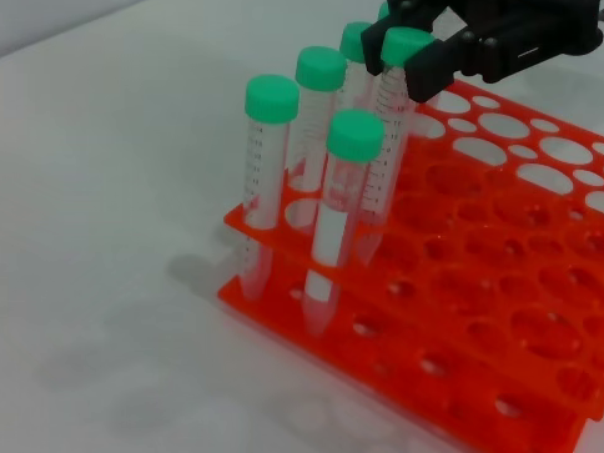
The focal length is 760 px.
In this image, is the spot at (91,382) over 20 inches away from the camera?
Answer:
No.
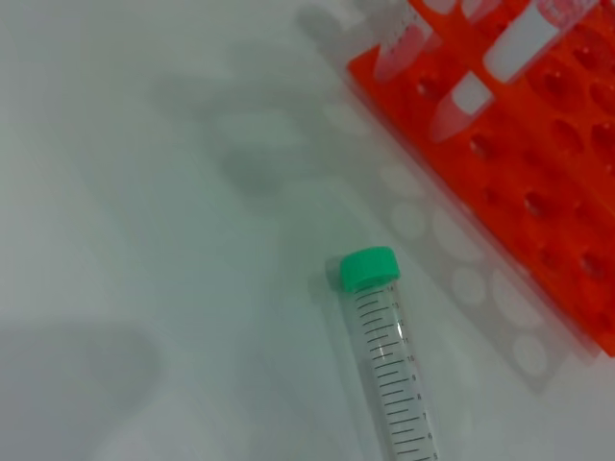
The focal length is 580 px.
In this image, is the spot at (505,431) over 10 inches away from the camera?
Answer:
No.
